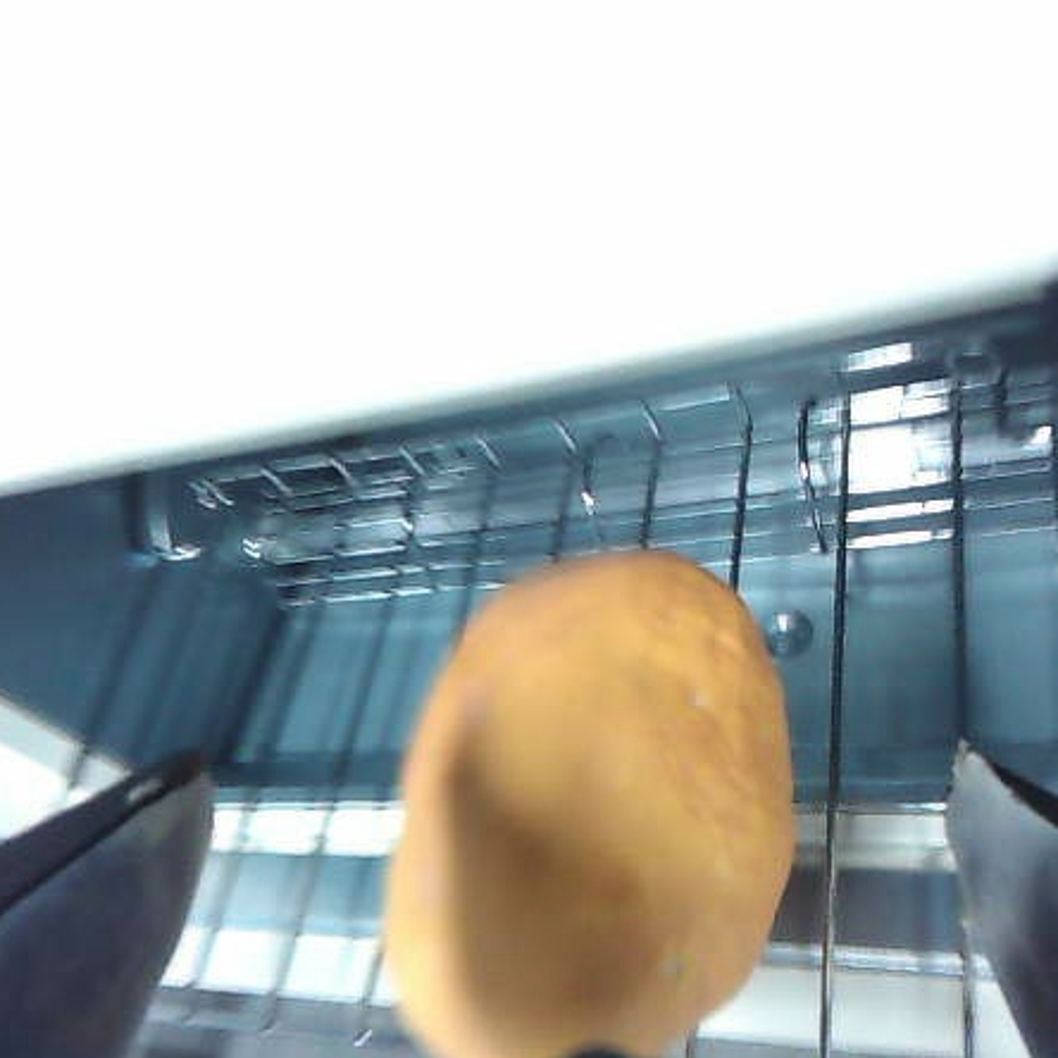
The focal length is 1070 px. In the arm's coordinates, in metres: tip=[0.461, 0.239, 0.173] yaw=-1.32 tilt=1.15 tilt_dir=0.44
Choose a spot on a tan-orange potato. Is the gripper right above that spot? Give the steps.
Tan-orange potato: at (592, 863)
Where the gripper would land: (600, 802)
Gap right in the image ~ -0.002 m
Gap up in the image ~ -0.007 m
Image right, in the arm's axes = (cos(yaw), sin(yaw)) = (cos(-1.32), sin(-1.32)) = (0.248, -0.969)
Image up, in the arm's axes = (-sin(yaw), cos(yaw)) = (0.969, 0.248)
Move = gap right * image right + gap up * image up = -0.002 * (0.248, -0.969) + (-0.007) * (0.969, 0.248) = (-0.007, 0.000) m
Target = tip + move = (0.461, 0.239) + (-0.007, 0.000) = (0.454, 0.239) m
Length of the move = sqrt((-0.007)**2 + 0.000**2) = 0.007 m
Lined up (within 0.02 m)? 0.007 < 0.02, so yes
